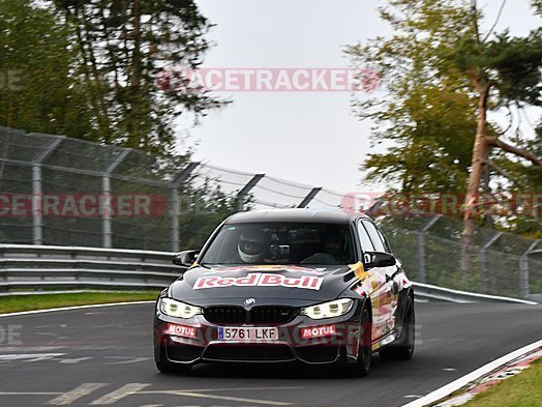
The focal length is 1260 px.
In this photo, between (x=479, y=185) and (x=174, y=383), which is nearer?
(x=174, y=383)

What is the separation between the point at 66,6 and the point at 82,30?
3.34 feet

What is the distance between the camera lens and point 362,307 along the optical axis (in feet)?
35.4

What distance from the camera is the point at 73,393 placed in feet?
32.7

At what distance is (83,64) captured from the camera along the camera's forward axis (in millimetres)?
45145

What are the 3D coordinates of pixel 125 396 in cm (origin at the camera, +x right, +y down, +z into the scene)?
(-112, 149, 973)

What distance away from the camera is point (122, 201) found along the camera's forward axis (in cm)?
2430

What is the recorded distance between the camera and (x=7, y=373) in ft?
37.4

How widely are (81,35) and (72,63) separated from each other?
9.79 meters

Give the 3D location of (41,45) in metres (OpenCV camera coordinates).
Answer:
(-6.40, -4.42, 35.41)

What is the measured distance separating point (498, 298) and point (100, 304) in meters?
15.6

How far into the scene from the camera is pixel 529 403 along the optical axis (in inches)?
332

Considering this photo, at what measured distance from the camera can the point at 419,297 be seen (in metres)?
31.3

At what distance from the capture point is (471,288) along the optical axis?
34.0m

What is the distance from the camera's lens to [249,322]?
1048cm

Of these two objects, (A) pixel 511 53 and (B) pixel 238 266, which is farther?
(A) pixel 511 53

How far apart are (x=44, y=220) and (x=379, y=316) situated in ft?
41.1

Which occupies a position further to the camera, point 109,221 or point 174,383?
point 109,221

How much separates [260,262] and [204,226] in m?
14.4

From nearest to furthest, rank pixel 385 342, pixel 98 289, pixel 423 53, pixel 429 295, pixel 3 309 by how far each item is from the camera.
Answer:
1. pixel 385 342
2. pixel 3 309
3. pixel 98 289
4. pixel 429 295
5. pixel 423 53

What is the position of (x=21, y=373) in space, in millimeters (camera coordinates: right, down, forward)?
(-2253, 1530, 11376)

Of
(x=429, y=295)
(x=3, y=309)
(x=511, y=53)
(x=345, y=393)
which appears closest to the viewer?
(x=345, y=393)

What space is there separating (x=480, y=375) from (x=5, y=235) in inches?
514
